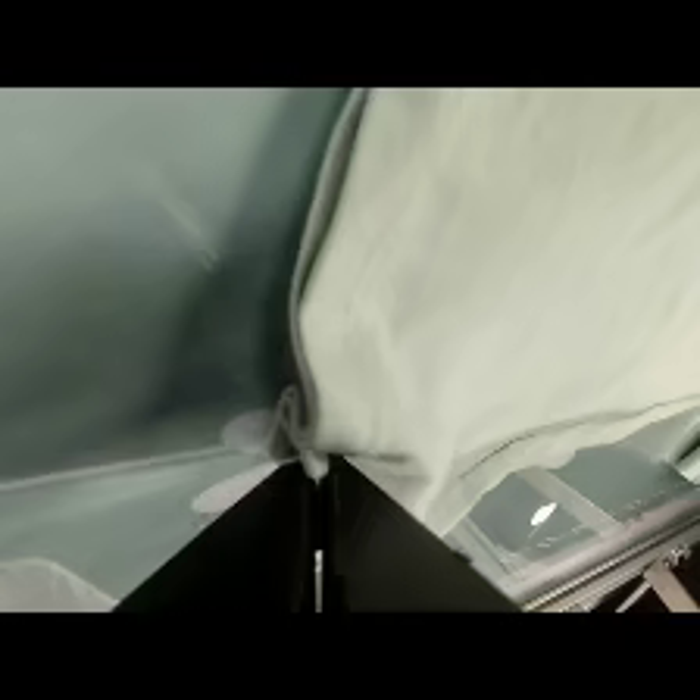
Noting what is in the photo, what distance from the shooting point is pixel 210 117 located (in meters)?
0.107

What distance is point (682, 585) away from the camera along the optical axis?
0.588m

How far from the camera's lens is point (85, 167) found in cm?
10.2

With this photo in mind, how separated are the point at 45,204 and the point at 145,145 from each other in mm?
16

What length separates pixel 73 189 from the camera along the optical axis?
0.338 ft

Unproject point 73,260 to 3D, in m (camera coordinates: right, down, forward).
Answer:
(-0.037, -0.015, 0.110)

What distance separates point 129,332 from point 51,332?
1.3 cm

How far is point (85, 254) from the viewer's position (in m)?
0.111

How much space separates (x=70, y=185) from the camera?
10.2cm

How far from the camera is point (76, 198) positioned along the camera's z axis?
104 mm

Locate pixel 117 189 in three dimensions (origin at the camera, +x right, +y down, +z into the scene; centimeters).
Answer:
(-3.0, -2.5, 10.6)

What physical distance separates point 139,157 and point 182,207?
11mm

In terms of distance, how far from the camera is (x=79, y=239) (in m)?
0.109

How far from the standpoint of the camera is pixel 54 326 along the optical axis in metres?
0.117

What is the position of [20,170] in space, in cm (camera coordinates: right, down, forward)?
(-4.0, -2.5, 9.7)
